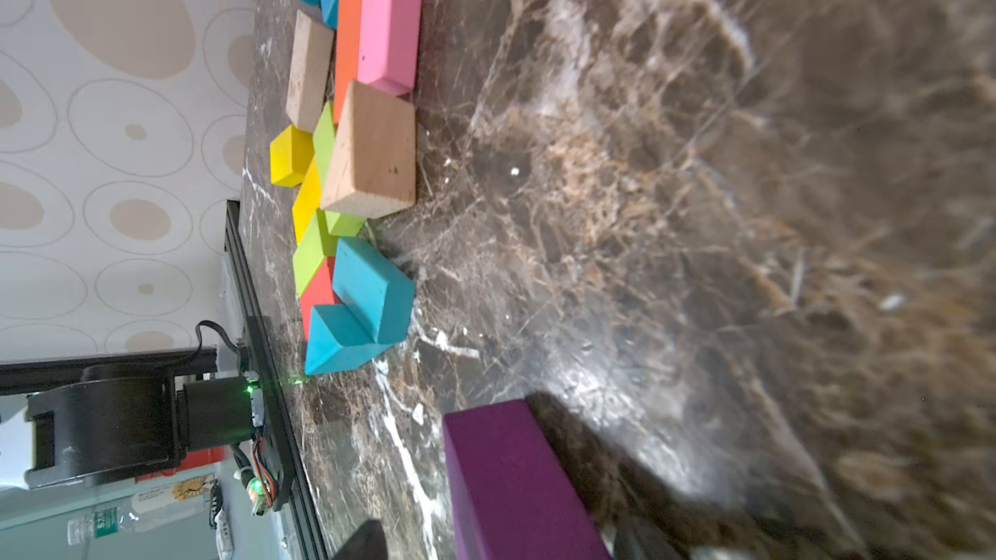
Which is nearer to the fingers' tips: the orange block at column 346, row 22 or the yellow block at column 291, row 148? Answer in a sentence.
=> If you compare the orange block at column 346, row 22 and the yellow block at column 291, row 148, the one nearest the gripper jaws is the orange block.
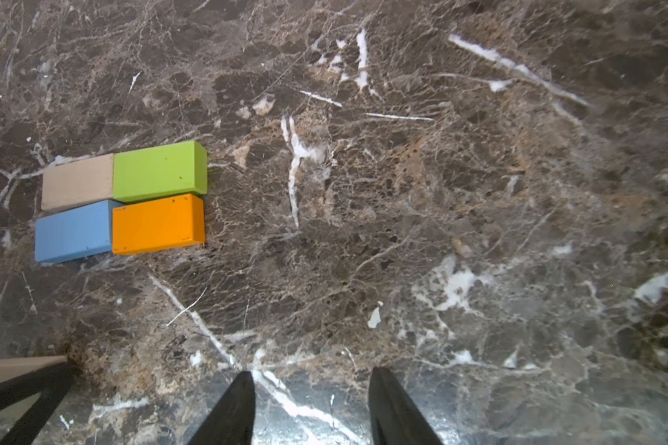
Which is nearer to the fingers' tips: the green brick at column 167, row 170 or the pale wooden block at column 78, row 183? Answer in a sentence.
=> If you compare the green brick at column 167, row 170 and the pale wooden block at column 78, row 183, the one nearest the gripper jaws is the green brick.
